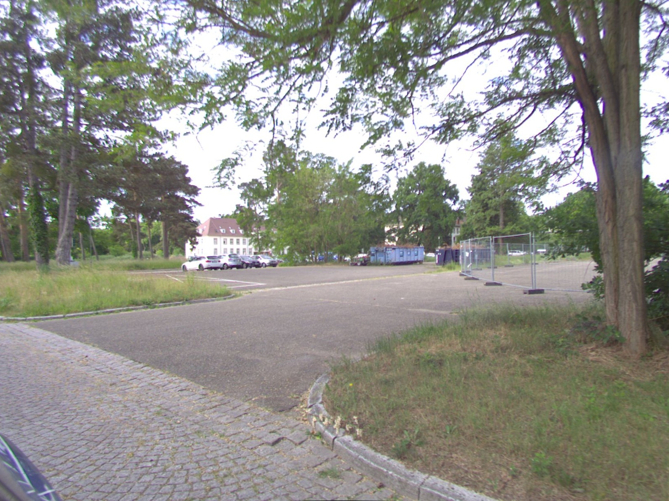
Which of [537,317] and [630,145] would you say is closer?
[630,145]

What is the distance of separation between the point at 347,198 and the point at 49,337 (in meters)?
34.1

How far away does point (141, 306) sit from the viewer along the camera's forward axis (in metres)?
12.5

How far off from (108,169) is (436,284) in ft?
64.4

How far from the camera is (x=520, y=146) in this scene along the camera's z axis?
836 cm

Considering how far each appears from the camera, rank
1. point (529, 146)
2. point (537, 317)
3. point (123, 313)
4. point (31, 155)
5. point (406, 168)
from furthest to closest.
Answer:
point (31, 155)
point (123, 313)
point (529, 146)
point (537, 317)
point (406, 168)

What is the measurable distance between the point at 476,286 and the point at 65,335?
14.6 metres

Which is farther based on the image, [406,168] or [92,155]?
[92,155]

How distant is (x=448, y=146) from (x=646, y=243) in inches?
98.1

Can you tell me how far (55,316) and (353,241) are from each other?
99.9 feet

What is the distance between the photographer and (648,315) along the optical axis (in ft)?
14.6

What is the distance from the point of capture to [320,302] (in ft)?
42.0

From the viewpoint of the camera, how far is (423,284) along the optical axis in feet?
64.3

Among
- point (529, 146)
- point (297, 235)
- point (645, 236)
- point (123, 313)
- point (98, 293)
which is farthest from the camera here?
point (297, 235)

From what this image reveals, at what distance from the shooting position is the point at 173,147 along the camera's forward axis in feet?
10.7

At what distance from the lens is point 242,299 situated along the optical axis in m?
14.9

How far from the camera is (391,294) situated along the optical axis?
48.0 ft

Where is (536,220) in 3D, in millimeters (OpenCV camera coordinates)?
(3316, -485, 6778)

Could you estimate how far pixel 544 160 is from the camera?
8.73m

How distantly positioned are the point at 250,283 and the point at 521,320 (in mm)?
16651

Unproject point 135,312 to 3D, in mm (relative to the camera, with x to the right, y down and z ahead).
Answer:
(-5608, 1707, 11874)

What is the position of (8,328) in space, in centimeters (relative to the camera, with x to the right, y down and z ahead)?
(-748, 175, 975)

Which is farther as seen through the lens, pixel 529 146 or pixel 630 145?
pixel 529 146
